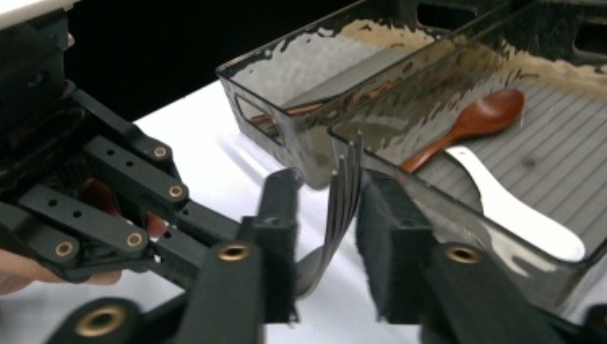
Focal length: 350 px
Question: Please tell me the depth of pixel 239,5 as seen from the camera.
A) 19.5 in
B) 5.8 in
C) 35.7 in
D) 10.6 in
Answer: C

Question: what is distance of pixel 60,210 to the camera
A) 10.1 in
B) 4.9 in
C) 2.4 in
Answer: B

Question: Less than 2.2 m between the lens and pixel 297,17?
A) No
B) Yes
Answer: B

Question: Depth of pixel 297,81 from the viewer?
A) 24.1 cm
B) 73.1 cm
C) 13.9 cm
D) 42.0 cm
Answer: D

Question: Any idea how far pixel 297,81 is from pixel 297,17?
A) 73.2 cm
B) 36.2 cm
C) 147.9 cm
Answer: A

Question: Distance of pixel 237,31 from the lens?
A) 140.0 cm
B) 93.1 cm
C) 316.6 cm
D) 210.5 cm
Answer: B

